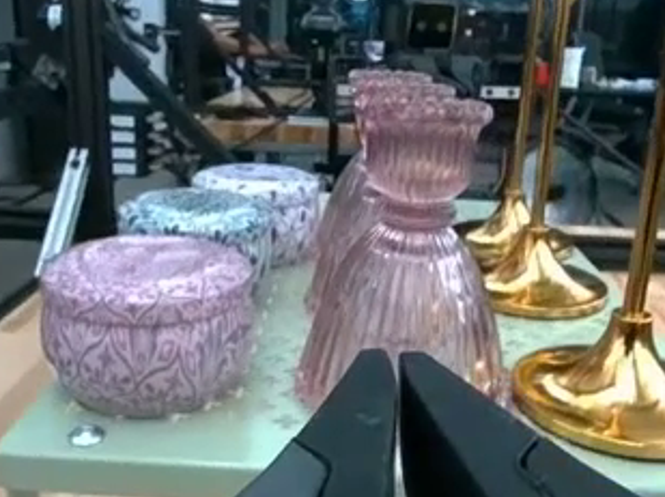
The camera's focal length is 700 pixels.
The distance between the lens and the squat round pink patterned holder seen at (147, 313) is 0.18 m.
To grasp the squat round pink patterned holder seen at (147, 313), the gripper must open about 0.06 m.
